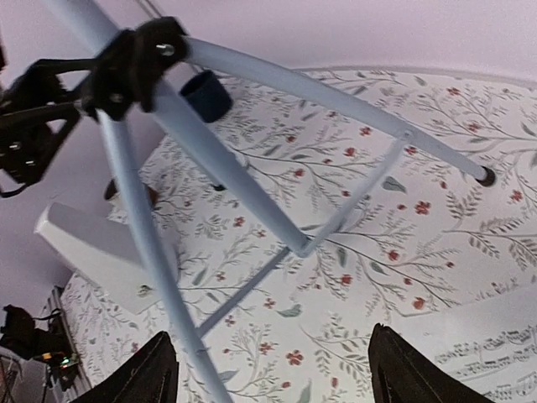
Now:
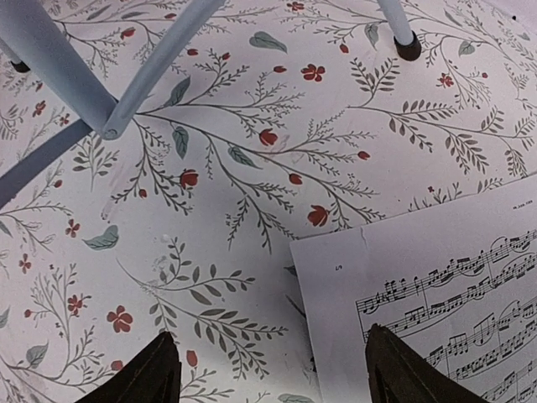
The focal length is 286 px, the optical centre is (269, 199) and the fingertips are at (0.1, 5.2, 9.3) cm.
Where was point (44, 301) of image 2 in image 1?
[241, 344]
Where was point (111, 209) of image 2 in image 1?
[296, 294]
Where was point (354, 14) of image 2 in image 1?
[451, 151]
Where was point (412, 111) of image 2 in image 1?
[487, 228]
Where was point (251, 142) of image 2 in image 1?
[383, 258]
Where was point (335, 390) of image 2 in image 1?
out of view
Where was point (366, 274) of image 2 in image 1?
[443, 339]
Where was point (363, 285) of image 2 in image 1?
[440, 345]
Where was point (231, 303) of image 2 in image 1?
[363, 351]
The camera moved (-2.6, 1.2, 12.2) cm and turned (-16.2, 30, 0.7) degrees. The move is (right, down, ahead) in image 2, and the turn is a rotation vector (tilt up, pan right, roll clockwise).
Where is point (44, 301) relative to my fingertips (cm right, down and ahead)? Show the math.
In image 1: (241, 344)
Lens distortion: too large to triangulate
Depth ≈ 14.3 cm
Right of the camera ≈ -15.2 cm
Down from the camera ≈ 6.9 cm
From the fingertips = (right, down, depth) − fingertips = (-15.2, 6.9, 14.3) − (0.1, 5.2, 9.3) = (-15.3, 1.7, 5.0) cm
Is that point where the fingertips would close? no
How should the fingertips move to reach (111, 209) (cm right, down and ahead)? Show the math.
In image 1: (296, 294)
Lens distortion: too large to triangulate
Depth ≈ 16.0 cm
Right of the camera ≈ -9.9 cm
Down from the camera ≈ 0.6 cm
From the fingertips = (right, down, depth) − fingertips = (-9.9, 0.6, 16.0) − (0.1, 5.2, 9.3) = (-10.0, -4.6, 6.7) cm
Is that point where the fingertips would close? no
